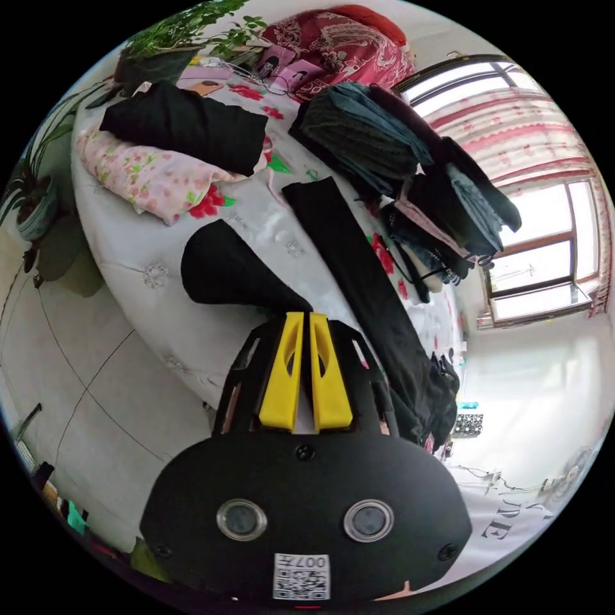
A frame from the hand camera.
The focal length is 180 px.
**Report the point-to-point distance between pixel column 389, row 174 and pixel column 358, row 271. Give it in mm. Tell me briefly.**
roughly 399 mm

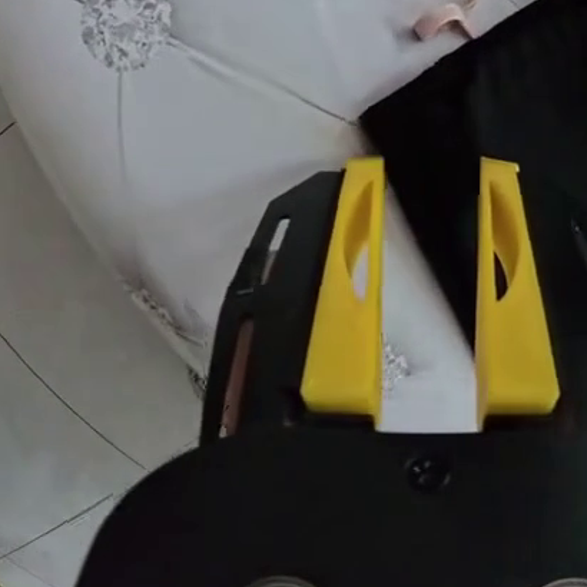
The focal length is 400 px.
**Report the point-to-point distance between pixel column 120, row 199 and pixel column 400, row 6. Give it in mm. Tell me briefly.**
roughly 186 mm

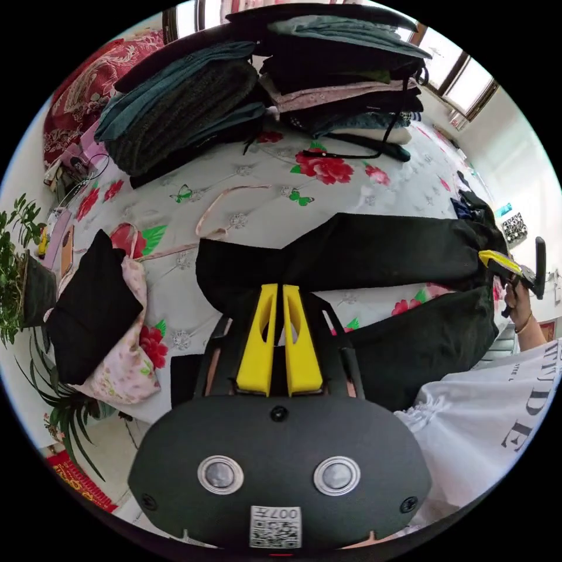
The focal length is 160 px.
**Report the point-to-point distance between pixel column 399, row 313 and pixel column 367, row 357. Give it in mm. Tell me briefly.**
roughly 143 mm

